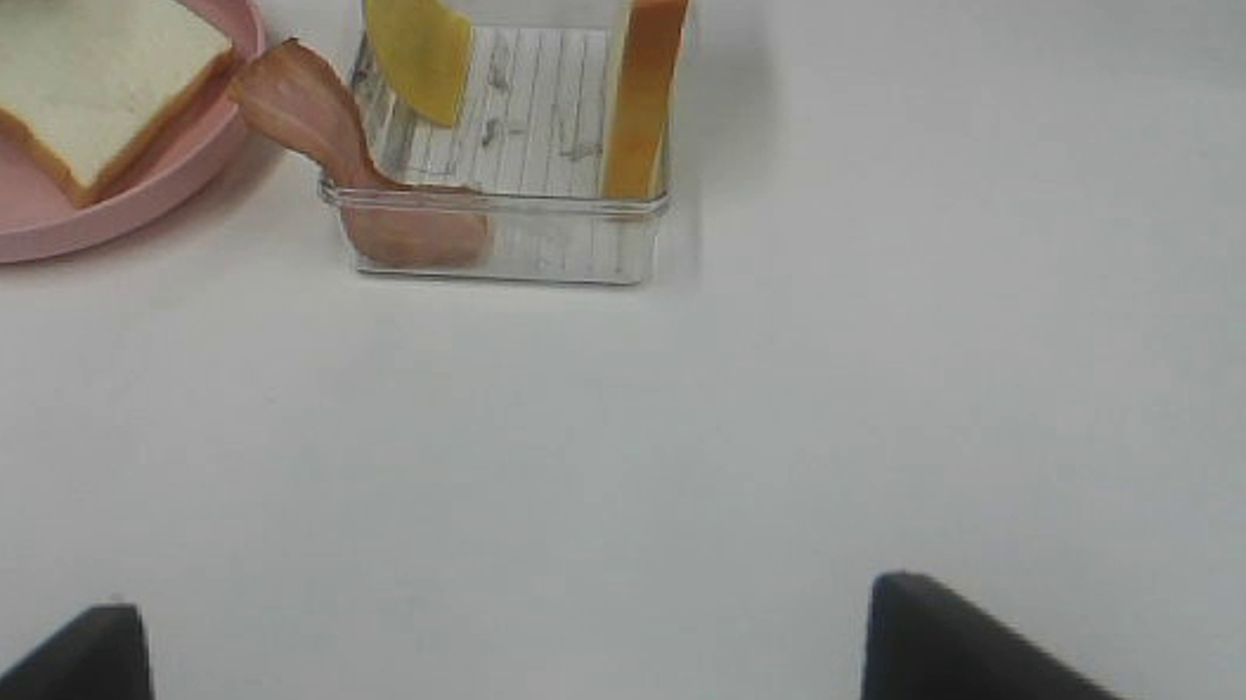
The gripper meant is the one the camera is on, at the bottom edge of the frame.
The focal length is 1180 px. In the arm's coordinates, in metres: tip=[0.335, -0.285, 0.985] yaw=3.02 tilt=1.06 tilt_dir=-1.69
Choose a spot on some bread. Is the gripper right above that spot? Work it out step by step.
Bread: at (50, 46)
Where the gripper would land: below the image
Error right in the image ≈ -0.177 m
Error up in the image ≈ 0.368 m
Image right, in the arm's axes = (cos(yaw), sin(yaw)) = (cos(3.02), sin(3.02)) = (-0.993, 0.121)
Image up, in the arm's axes = (-sin(yaw), cos(yaw)) = (-0.121, -0.993)
Move = error right × image right + error up × image up = -0.177 × (-0.993, 0.121) + 0.368 × (-0.121, -0.993) = (0.131, -0.387) m
Target = tip + move = (0.335, -0.285) + (0.131, -0.387) = (0.466, -0.672) m
Distance to move = √(0.131² + (-0.387)²) = 0.409 m
Lined up (within 0.02 m)? 0.409 ≥ 0.02, so no
